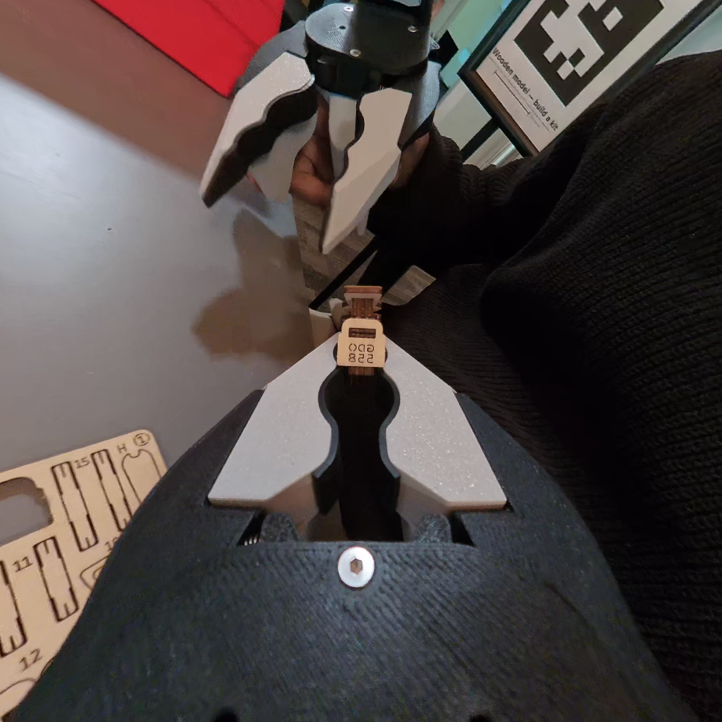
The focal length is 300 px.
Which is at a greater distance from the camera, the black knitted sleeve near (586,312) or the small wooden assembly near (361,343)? black knitted sleeve
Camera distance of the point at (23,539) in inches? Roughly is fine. 3
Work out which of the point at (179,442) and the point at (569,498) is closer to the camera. point at (179,442)
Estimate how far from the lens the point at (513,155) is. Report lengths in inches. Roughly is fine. 75
